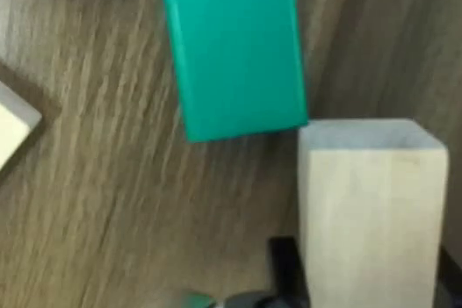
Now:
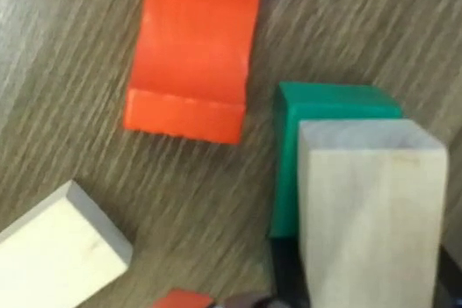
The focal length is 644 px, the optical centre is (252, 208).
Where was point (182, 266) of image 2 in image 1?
[104, 129]
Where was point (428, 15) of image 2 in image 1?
out of view
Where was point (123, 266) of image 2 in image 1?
[25, 128]
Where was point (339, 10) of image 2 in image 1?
out of view
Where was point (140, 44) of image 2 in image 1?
out of view
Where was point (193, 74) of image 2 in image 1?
out of view
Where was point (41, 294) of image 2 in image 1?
out of view
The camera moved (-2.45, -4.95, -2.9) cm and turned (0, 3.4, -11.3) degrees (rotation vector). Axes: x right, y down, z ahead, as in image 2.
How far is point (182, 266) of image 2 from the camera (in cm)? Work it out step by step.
Same point in image 1: (104, 129)
Lens distortion: small
With the camera's turn undone = (104, 129) rotated by (0, -3.4, 11.3) degrees = (82, 96)
Disparity in y = 96 - 266 = -170 px
Pixels from centre = 96 - 208 = -112 px
Depth = (focal length × move down - pixels from centre × move ahead) / disparity = (644 × (-4.95) - (-112) × (-2.9)) / (-170) = (-3187.8 - 324.8) / (-170) = -3512.6 / (-170) = 20.7 cm
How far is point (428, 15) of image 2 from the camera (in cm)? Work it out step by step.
Same point in image 1: out of view, so can't triangulate
Depth by eye ≈ 18.2 cm
